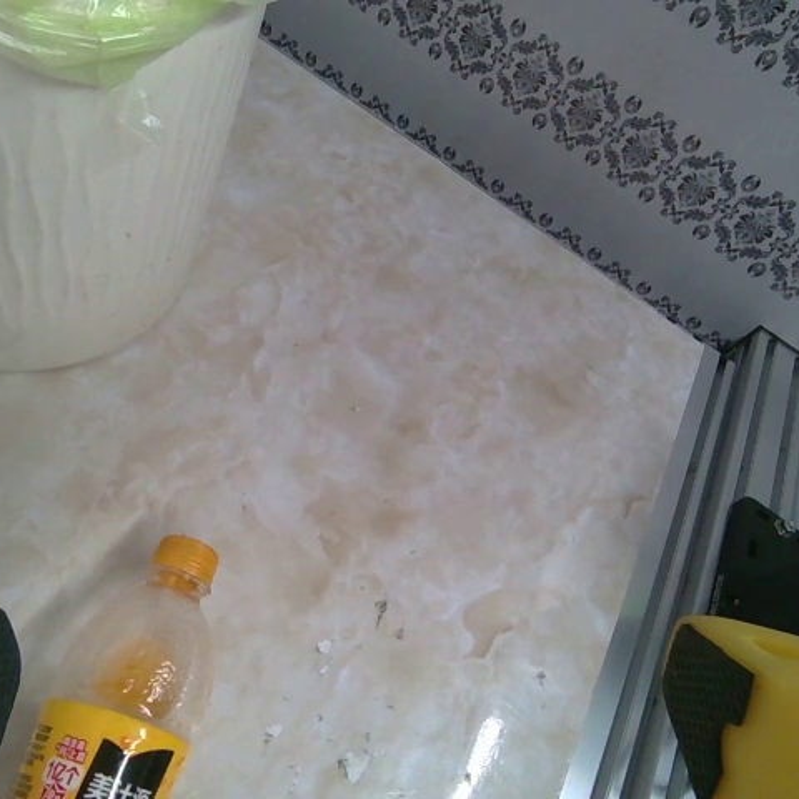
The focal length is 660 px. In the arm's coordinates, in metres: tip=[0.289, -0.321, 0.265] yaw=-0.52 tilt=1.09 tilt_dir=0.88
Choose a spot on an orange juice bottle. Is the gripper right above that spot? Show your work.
Orange juice bottle: at (110, 739)
Going straight down, the gripper lands at: (177, 775)
Gap right in the picture ≈ -0.027 m
Gap up in the picture ≈ 0.009 m
Picture right, in the arm's axes = (cos(yaw), sin(yaw)) = (cos(-0.52), sin(-0.52)) = (0.868, -0.497)
Picture up, in the arm's axes = (-sin(yaw), cos(yaw)) = (0.497, 0.868)
Move = gap right × picture right + gap up × picture up = -0.027 × (0.868, -0.497) + 0.009 × (0.497, 0.868) = (-0.019, 0.021) m
Goal = tip + move = (0.289, -0.321) + (-0.019, 0.021) = (0.270, -0.300) m
Length of the move = √((-0.019)² + 0.021²) = 0.028 m
Lined up (within 0.02 m)? 0.028 ≥ 0.02, so no
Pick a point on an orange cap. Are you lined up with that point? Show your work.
Orange cap: at (182, 553)
Going straight down, the gripper lands at: (177, 775)
Gap right in the picture ≈ -0.011 m
Gap up in the picture ≈ 0.089 m
Picture right, in the arm's axes = (cos(yaw), sin(yaw)) = (cos(-0.52), sin(-0.52)) = (0.868, -0.497)
Picture up, in the arm's axes = (-sin(yaw), cos(yaw)) = (0.497, 0.868)
Move = gap right × picture right + gap up × picture up = -0.011 × (0.868, -0.497) + 0.089 × (0.497, 0.868) = (0.035, 0.083) m
Goal = tip + move = (0.289, -0.321) + (0.035, 0.083) = (0.324, -0.238) m
Length of the move = √(0.035² + 0.083²) = 0.090 m
Lined up (within 0.02 m)? 0.090 ≥ 0.02, so no
